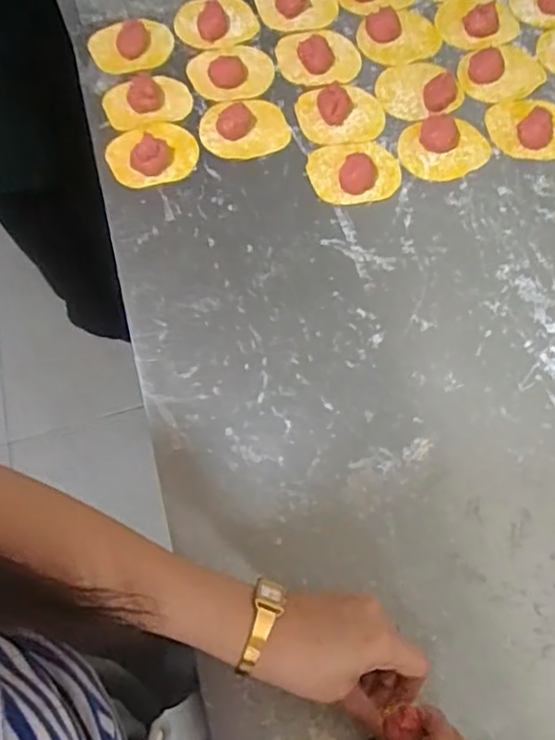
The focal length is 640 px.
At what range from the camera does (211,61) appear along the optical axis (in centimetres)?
67.6

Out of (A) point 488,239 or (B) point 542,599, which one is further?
(A) point 488,239

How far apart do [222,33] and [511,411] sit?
19.80 inches

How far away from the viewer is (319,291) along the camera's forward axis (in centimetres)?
57.0

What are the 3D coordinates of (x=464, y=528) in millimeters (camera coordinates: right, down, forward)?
(147, 123, 480)

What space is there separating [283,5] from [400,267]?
343 mm

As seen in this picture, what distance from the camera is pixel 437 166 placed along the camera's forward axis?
0.612 m

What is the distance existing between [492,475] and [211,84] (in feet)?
1.559

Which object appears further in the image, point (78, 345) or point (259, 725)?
point (78, 345)

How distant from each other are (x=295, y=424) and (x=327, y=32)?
43.2cm

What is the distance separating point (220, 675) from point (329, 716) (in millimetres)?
82

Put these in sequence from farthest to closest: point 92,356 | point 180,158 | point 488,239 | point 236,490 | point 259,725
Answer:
point 92,356 > point 180,158 > point 488,239 > point 236,490 > point 259,725

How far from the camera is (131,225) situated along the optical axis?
0.610 metres

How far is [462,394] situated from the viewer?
1.710 feet

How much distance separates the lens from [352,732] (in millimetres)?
433

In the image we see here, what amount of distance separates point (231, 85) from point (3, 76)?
466 mm

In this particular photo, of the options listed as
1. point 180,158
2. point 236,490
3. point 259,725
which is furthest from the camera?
point 180,158

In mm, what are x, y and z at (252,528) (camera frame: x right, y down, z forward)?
(-17, 123, 493)

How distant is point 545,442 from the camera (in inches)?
19.67

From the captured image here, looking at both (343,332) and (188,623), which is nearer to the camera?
(188,623)

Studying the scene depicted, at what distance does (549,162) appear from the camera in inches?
23.78

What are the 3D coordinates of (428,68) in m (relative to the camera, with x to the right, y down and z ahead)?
(0.159, -0.312, 0.654)

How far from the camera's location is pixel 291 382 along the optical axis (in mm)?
538
